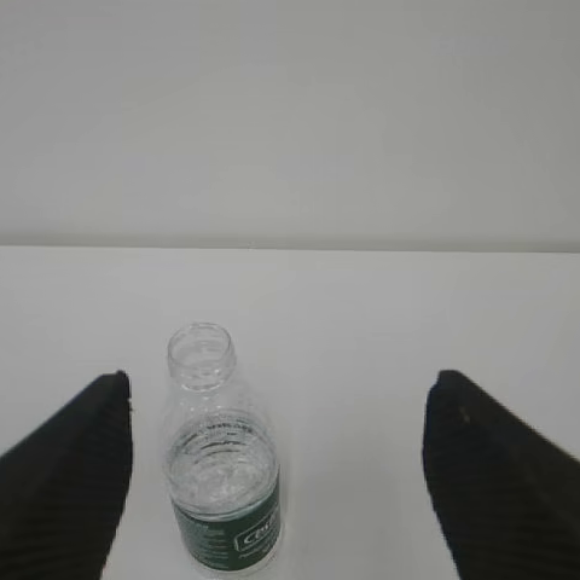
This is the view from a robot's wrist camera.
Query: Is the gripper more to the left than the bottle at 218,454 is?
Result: no
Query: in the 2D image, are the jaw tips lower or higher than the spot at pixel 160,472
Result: higher
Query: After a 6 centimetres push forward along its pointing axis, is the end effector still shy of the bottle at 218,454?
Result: yes
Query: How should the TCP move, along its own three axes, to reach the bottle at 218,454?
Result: left: 2.5 centimetres / down: 13.1 centimetres / forward: 12.9 centimetres
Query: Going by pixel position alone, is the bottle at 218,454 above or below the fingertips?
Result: below
